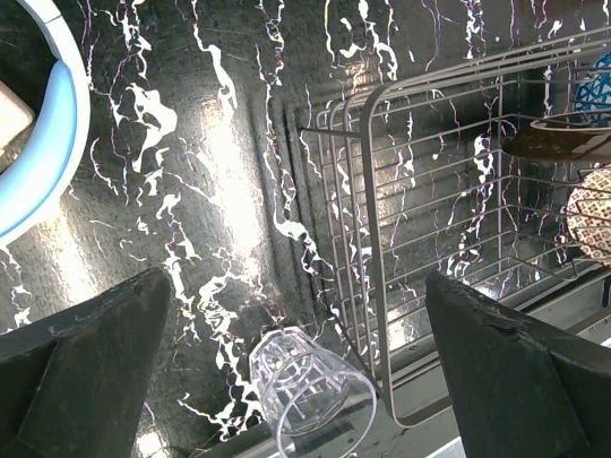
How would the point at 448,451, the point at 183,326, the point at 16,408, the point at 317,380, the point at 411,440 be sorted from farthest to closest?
the point at 448,451, the point at 411,440, the point at 183,326, the point at 317,380, the point at 16,408

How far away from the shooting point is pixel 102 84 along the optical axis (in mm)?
281

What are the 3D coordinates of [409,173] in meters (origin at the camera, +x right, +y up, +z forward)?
(0.096, 0.052, 0.410)

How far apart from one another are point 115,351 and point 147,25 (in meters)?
0.25

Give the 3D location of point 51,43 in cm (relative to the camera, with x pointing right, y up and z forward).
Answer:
(-13.4, 9.8, 22.9)

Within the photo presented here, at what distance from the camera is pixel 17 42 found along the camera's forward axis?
255 millimetres

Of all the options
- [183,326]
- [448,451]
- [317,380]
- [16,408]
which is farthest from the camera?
[448,451]

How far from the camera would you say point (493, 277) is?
503 millimetres

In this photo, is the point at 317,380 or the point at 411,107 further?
the point at 411,107

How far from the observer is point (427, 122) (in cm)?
40.3

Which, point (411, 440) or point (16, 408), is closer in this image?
point (16, 408)

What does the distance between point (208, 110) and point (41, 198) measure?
0.410ft

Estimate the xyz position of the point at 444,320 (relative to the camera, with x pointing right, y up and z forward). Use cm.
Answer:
(4.1, -2.7, 13.2)

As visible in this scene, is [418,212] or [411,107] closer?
[411,107]

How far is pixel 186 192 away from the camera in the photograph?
0.32m

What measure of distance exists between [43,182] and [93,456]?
0.20 m

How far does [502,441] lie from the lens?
0.09 m

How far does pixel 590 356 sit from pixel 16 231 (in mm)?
272

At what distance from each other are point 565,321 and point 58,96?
63.0 centimetres

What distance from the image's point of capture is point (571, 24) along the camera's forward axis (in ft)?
1.48

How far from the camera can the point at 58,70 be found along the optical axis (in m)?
0.23

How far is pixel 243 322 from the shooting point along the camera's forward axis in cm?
37.6

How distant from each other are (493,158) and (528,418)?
0.41m
